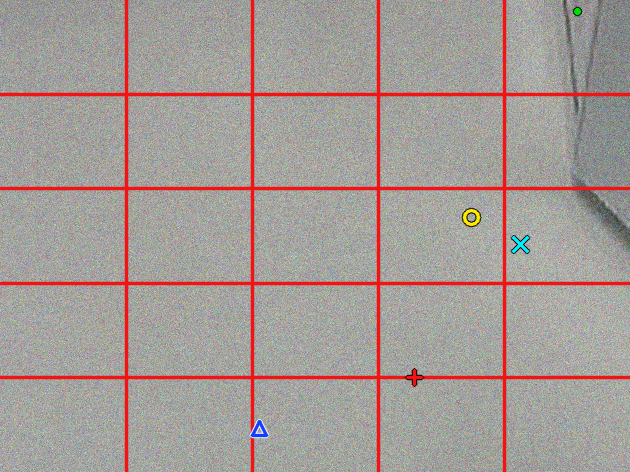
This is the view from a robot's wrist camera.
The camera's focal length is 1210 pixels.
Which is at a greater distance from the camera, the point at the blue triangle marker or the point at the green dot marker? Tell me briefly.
It would be the point at the green dot marker.
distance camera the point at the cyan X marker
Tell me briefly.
Estimated at 47.0cm.
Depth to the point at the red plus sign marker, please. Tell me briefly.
Depth: 42.4cm.
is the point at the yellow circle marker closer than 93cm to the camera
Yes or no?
Yes
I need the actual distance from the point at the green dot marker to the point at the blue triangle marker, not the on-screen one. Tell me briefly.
Looks like 23.2cm.
